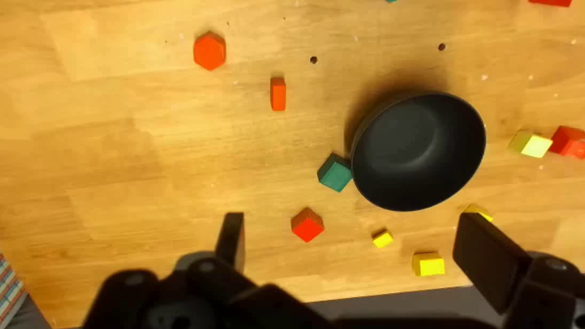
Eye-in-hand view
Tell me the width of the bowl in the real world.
6.9 inches.
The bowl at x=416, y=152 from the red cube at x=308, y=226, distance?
7.5 inches.
